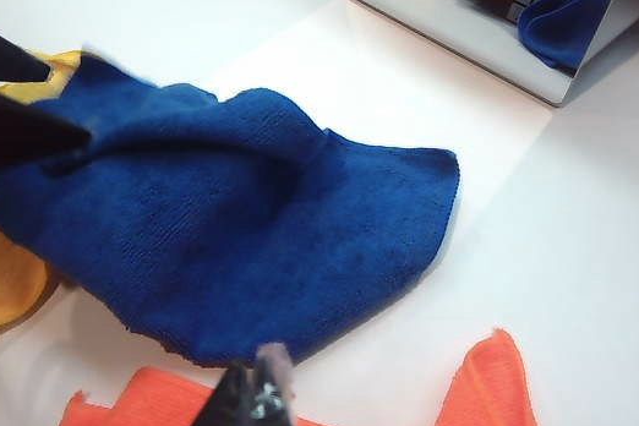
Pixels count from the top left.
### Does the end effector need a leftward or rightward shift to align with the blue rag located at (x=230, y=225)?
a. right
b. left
b.

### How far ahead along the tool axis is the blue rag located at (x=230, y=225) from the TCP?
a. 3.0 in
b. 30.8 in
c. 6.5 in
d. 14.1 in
c.

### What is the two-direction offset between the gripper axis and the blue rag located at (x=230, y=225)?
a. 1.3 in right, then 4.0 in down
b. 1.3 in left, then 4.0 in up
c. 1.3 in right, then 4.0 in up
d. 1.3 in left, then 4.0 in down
d.

